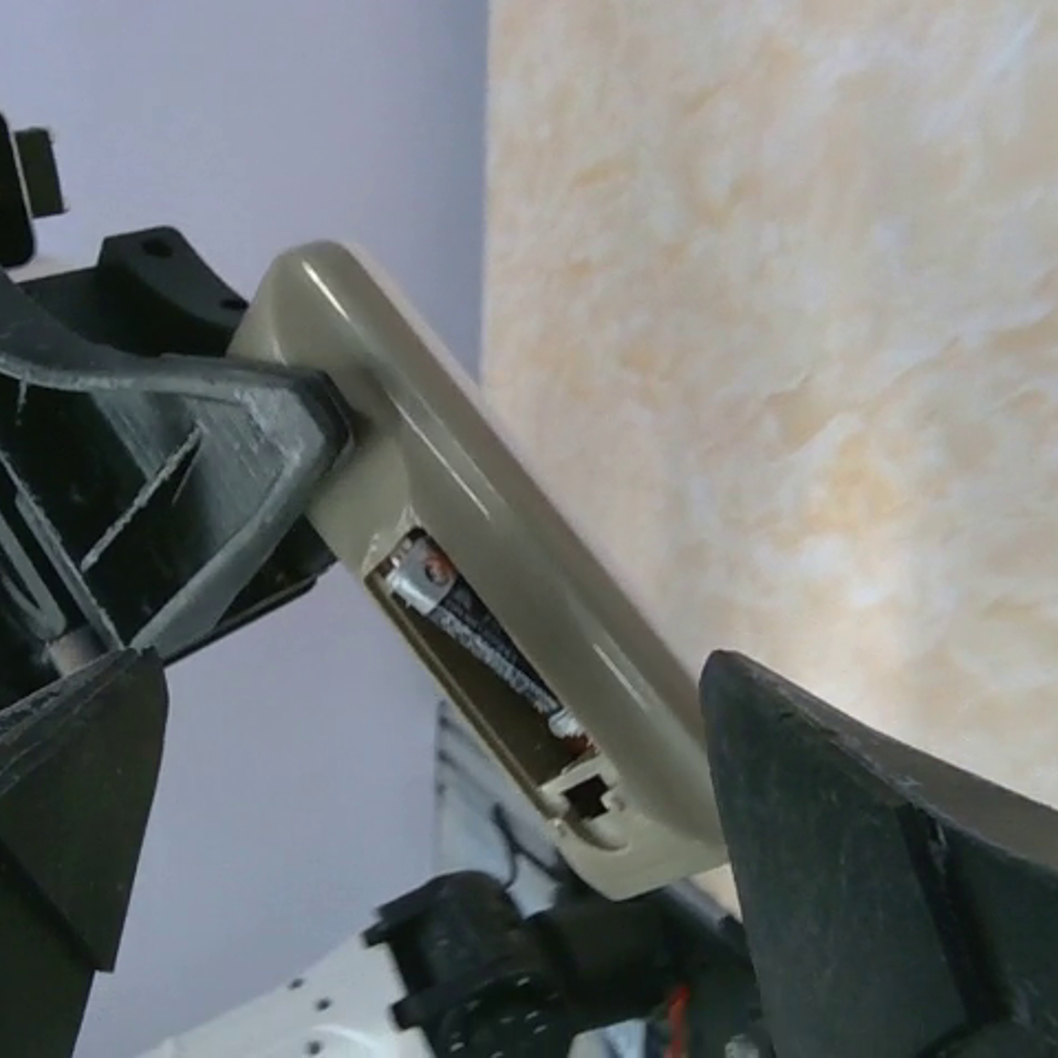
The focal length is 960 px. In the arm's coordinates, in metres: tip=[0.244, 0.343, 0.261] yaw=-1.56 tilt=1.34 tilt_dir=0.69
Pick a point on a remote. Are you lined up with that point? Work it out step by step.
Remote: at (490, 598)
Going straight down, the gripper lands at: (577, 659)
Error right in the picture ≈ -0.011 m
Error up in the picture ≈ 0.009 m
Picture right, in the arm's axes = (cos(yaw), sin(yaw)) = (cos(-1.56), sin(-1.56)) = (0.011, -1.000)
Picture up, in the arm's axes = (-sin(yaw), cos(yaw)) = (1.000, 0.011)
Move = error right × picture right + error up × picture up = -0.011 × (0.011, -1.000) + 0.009 × (1.000, 0.011) = (0.009, 0.011) m
New position = tip + move = (0.244, 0.343) + (0.009, 0.011) = (0.253, 0.354) m
Distance to move = √(0.009² + 0.011²) = 0.014 m
Lined up (within 0.02 m)? 0.014 < 0.02, so yes
